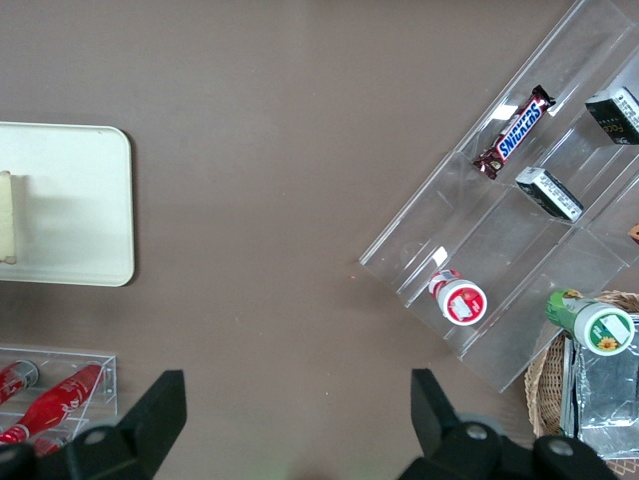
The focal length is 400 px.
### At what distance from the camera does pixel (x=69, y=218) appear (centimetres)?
Its depth is about 64.6 centimetres.

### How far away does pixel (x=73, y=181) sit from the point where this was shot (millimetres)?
The depth is 636 millimetres.

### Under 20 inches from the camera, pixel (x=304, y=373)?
no

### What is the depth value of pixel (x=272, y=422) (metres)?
Estimated at 0.678 metres.

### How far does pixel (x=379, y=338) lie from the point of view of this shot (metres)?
Depth: 0.644 metres.

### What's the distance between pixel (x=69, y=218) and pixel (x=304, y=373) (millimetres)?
Estimated: 458 millimetres.

